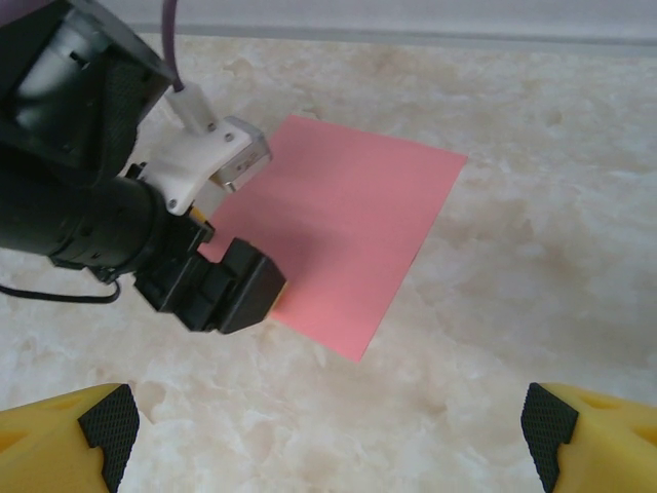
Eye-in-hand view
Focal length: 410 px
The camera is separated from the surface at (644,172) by 29 centimetres.
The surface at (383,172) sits 36 centimetres from the camera.
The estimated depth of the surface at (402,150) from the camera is 37 centimetres.
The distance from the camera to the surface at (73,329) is 37 centimetres.
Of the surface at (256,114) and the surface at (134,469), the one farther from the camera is the surface at (256,114).
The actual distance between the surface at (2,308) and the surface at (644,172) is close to 59 centimetres.
